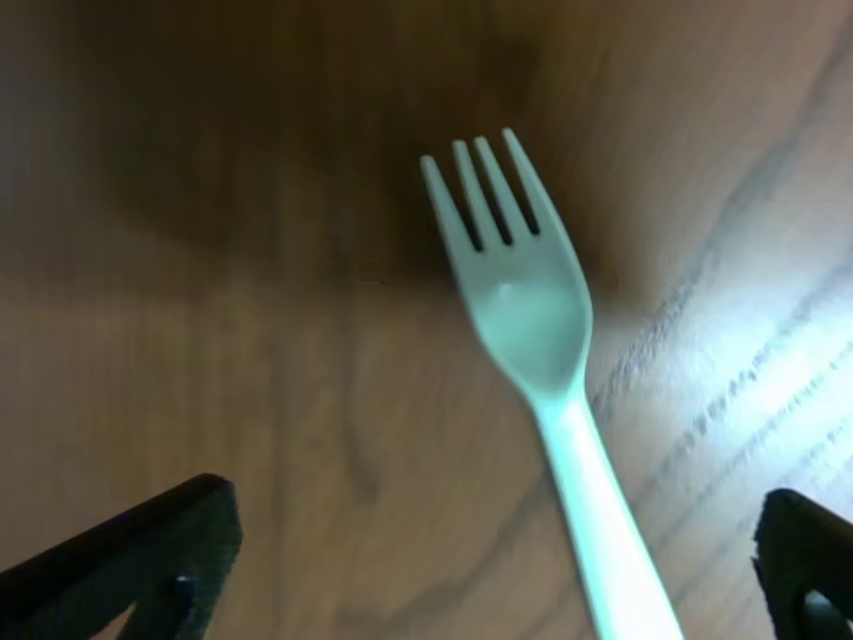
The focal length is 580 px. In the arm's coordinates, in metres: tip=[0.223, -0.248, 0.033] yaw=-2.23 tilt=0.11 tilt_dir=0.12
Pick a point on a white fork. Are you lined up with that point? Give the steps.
White fork: at (523, 287)
Where the gripper would land: (507, 397)
Offset right in the image ≈ 0.004 m
Offset up in the image ≈ 0.029 m
Image right, in the arm's axes = (cos(yaw), sin(yaw)) = (cos(-2.23), sin(-2.23)) = (-0.612, -0.790)
Image up, in the arm's axes = (-sin(yaw), cos(yaw)) = (0.790, -0.612)
Move = offset right × image right + offset up × image up = 0.004 × (-0.612, -0.790) + 0.029 × (0.790, -0.612) = (0.020, -0.021) m
Target = tip + move = (0.223, -0.248) + (0.020, -0.021) = (0.243, -0.269) m
Distance to move = √(0.020² + (-0.021)²) = 0.029 m
Lined up (within 0.02 m)? 0.029 ≥ 0.02, so no
